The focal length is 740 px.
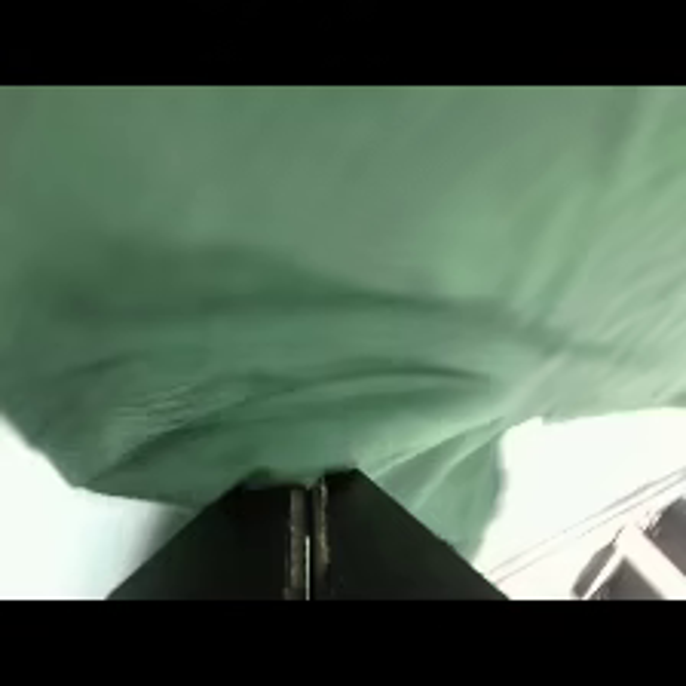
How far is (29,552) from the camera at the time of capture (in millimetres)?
167

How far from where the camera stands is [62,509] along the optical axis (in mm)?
166

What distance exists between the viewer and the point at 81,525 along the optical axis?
6.81 inches

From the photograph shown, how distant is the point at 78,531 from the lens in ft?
0.570

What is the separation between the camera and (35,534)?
0.542ft
